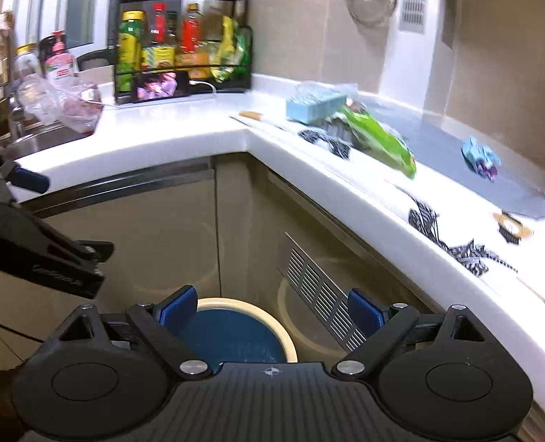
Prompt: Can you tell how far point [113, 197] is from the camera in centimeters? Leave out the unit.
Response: 31.7

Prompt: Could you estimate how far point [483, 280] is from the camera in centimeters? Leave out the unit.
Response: 13.6

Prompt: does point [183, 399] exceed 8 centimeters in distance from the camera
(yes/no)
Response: No

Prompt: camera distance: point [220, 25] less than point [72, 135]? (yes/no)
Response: No

